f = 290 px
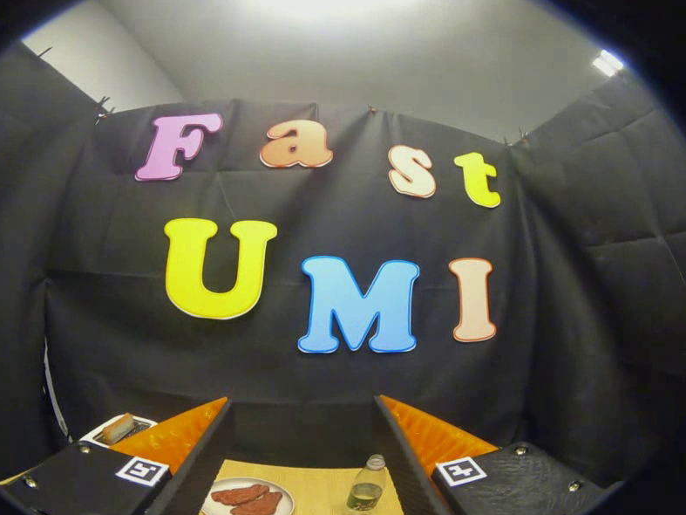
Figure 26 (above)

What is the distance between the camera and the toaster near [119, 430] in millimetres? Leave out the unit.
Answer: 333
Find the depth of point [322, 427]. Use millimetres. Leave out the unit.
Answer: 658
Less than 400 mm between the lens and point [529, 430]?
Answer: No
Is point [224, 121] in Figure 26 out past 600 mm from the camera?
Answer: Yes
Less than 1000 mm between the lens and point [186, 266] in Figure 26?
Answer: Yes
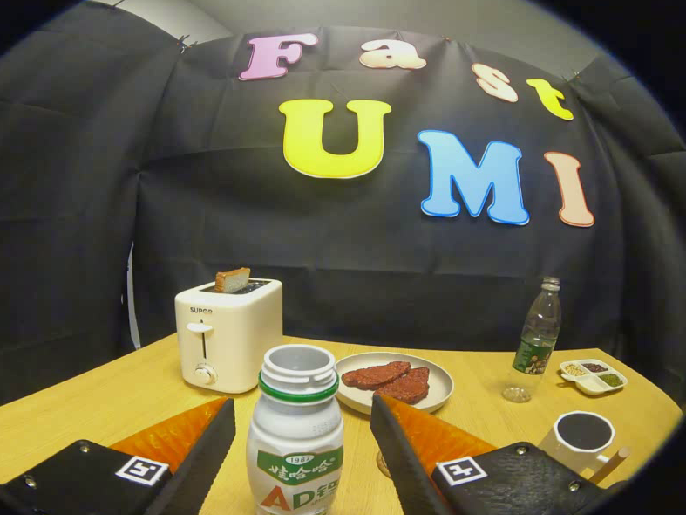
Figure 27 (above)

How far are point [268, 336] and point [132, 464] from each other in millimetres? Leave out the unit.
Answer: 394
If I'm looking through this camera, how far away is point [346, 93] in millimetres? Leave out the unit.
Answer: 743
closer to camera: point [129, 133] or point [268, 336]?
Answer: point [268, 336]
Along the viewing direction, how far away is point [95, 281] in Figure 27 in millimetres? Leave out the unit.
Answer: 582
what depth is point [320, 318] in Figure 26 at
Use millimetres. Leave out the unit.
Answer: 739
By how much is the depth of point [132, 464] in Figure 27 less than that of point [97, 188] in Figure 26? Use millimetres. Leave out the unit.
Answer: 625
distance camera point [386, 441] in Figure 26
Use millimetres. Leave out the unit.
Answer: 103
